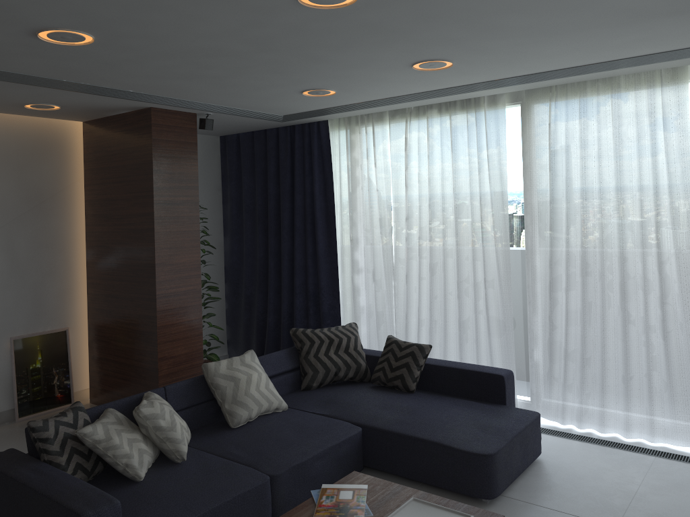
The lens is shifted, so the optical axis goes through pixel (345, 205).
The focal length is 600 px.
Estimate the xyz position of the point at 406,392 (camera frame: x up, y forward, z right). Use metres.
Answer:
(-1.37, 4.33, 0.45)

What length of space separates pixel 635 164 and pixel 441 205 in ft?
5.17

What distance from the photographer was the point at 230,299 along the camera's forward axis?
261 inches

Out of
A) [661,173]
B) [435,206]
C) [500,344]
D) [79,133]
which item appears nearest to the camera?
[661,173]

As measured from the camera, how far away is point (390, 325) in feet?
17.9

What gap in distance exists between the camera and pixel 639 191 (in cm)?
411

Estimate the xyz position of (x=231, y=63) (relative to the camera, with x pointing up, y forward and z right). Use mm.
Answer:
(833, 3493, -666)

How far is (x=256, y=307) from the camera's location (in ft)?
20.8

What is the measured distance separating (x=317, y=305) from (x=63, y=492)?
11.6 feet

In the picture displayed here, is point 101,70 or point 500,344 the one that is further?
point 500,344

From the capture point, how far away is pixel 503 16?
2.78m

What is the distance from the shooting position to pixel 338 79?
3.98m

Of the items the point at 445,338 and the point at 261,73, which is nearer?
the point at 261,73

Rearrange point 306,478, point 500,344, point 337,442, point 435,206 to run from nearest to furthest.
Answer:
1. point 306,478
2. point 337,442
3. point 500,344
4. point 435,206

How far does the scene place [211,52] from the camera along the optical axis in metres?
3.25

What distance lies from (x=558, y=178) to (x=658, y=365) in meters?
1.46

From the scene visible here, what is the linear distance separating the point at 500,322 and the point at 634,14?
274 cm

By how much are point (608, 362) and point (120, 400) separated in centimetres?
329

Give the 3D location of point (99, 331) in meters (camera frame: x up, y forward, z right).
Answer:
(-1.12, 5.27, -2.18)

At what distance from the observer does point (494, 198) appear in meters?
4.81

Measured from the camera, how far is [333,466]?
137 inches

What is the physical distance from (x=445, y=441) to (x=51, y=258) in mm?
3767

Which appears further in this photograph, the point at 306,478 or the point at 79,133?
the point at 79,133
